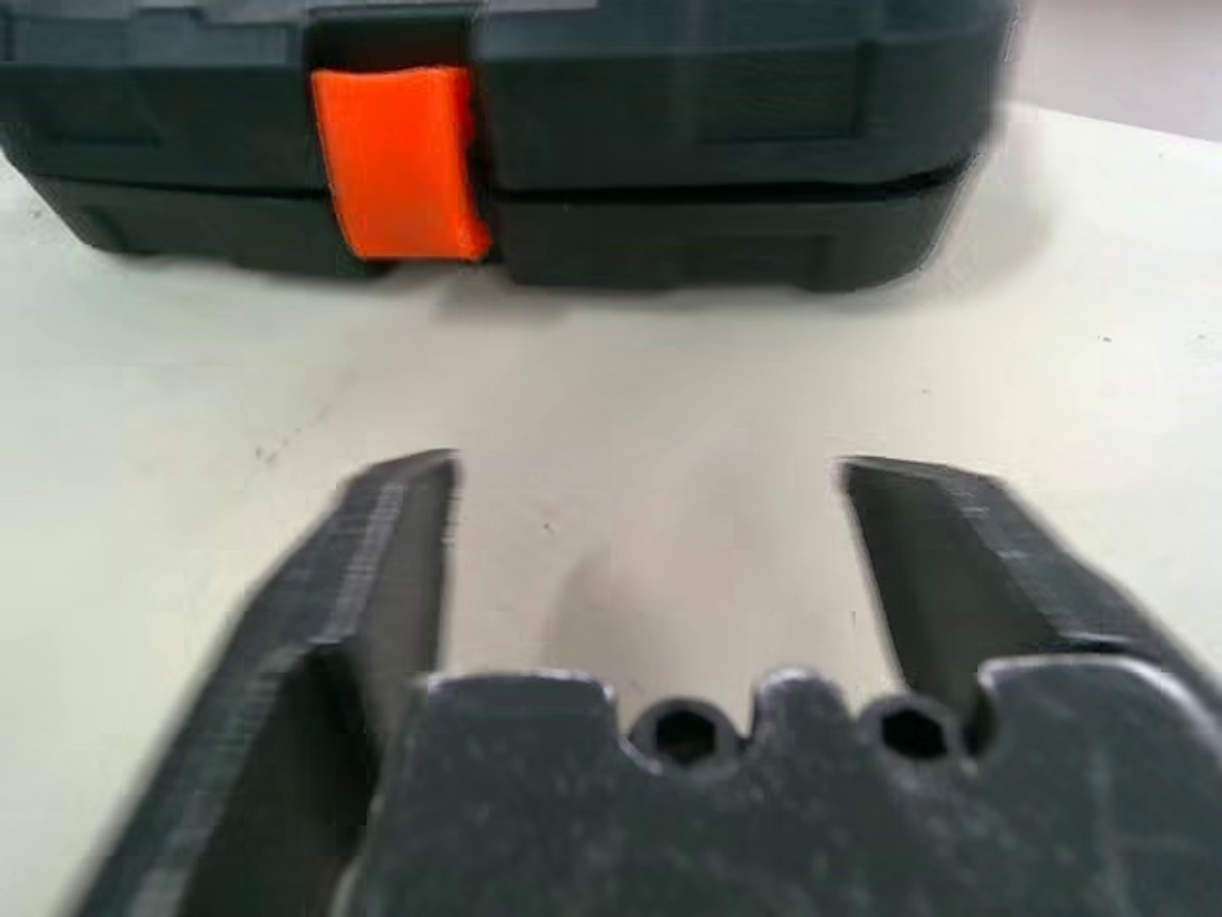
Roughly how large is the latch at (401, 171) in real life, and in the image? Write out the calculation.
True span: about 3.6 cm
Edges: (389, 72), (412, 259)
Span in the image = sqrt((412 - 389)^2 + (259 - 72)^2) = 188 px
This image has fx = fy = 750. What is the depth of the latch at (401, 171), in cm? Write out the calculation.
Depth = focal length * true span / span in the image = 750 * 3.6 / 188 = 14.4 cm
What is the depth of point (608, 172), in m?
0.14
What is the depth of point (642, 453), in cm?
14.4
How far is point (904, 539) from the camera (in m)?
0.09
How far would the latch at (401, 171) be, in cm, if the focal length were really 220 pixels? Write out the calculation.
Depth = focal length * true span / span in the image = 220 * 3.6 / 188 = 4.2 cm
